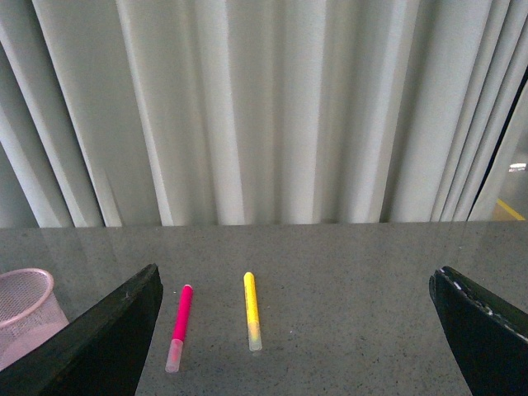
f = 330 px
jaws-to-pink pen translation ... Left by 11.9 cm, then down by 28.6 cm, then forward by 22.7 cm.
